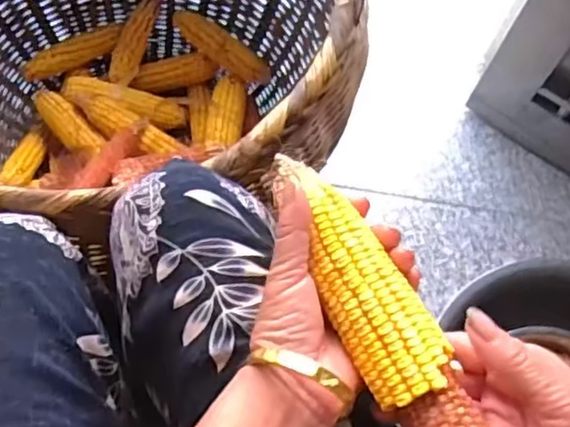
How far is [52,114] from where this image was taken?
79.6 centimetres

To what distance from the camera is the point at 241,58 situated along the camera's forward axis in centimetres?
83.3

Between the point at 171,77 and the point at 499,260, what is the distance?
1.683 ft

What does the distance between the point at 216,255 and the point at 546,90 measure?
24.66 inches

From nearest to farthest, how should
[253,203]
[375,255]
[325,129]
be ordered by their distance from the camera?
[375,255] < [253,203] < [325,129]

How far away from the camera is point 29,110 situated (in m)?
0.854

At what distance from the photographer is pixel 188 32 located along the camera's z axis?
2.796 feet

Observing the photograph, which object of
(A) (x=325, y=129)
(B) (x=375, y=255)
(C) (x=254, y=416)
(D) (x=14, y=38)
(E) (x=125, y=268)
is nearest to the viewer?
(C) (x=254, y=416)

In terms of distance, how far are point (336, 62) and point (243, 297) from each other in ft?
0.822

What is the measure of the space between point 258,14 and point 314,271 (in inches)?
22.50

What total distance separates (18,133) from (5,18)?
152 millimetres

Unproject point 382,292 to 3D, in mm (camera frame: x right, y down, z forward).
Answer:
(52, 42, 345)

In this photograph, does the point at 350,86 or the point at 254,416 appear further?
the point at 350,86

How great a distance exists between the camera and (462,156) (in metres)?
0.932

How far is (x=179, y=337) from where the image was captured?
1.269 feet

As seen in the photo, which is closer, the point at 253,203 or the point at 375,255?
the point at 375,255

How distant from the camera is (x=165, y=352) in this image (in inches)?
15.57

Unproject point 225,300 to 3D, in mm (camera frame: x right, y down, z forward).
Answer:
(-36, 52, 380)

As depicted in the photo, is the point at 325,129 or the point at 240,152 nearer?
the point at 240,152

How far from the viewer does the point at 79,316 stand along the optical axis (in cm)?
43.0

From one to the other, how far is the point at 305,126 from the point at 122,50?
16.23 inches

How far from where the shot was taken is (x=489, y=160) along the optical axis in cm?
93.3

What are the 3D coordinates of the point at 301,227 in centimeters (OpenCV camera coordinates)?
(0.9, 0.7, 35.3)
